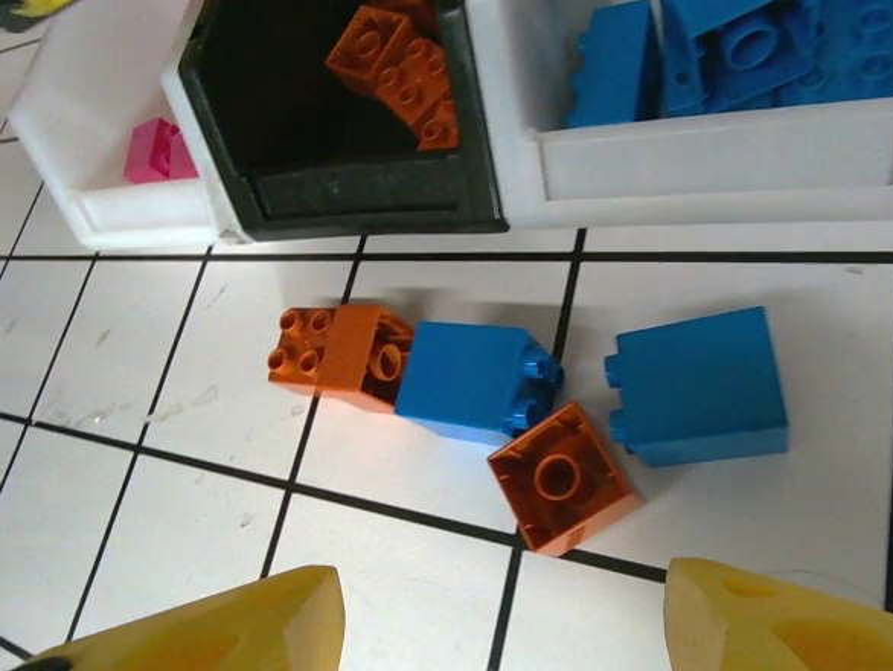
Question: To push the blue brick at pixel x=698, y=388 off the nearer of the photo's left and right edges, which side of it do I poke, right or left?
Answer: Left

Question: Of the orange-brown brick at pixel x=371, y=342 and the blue brick at pixel x=698, y=388, how many sit further left in the photo than the blue brick at pixel x=698, y=388: none or one?
Answer: One

